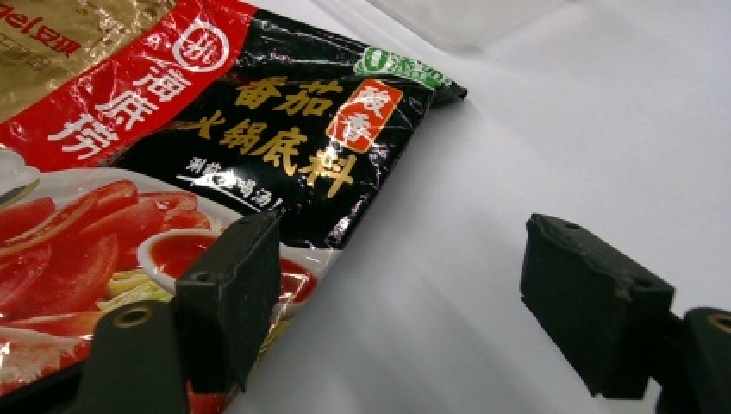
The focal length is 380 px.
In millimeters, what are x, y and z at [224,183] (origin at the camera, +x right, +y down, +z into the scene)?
(-48, -8, 129)

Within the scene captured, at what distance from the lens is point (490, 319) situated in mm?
127

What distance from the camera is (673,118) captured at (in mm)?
178

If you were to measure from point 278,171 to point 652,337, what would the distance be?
109 mm

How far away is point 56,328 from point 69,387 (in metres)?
0.045

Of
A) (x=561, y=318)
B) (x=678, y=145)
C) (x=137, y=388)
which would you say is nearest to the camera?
(x=137, y=388)

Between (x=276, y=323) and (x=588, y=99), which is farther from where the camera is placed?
(x=588, y=99)

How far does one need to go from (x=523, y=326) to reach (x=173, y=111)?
0.162m

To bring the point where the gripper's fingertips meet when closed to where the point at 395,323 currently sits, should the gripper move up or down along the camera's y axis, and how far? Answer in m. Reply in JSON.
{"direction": "down", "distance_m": 0.033}

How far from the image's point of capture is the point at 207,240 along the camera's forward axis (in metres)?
0.113

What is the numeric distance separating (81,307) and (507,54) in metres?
0.219

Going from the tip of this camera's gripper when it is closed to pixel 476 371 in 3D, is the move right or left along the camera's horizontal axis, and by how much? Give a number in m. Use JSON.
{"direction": "right", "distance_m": 0.026}

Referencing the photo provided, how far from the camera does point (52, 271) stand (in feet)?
0.323

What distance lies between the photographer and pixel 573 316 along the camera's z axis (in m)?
0.077

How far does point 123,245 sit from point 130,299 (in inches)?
0.73

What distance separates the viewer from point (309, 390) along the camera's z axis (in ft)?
0.384

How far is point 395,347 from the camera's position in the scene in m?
0.123

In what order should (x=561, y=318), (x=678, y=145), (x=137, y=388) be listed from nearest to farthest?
(x=137, y=388) < (x=561, y=318) < (x=678, y=145)

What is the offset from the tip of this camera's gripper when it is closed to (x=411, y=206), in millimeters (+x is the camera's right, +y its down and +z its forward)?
(10, -7, 42)

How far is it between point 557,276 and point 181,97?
0.530 ft

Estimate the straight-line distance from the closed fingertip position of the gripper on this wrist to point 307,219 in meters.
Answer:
0.029

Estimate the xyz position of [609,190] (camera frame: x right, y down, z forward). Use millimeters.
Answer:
(102, -7, 155)

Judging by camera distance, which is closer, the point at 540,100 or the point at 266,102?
the point at 266,102

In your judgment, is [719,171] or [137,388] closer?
[137,388]

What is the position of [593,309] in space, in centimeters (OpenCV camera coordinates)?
(4.4, 2.0, 7.1)

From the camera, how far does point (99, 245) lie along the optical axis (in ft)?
0.347

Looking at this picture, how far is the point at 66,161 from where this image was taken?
14.1 cm
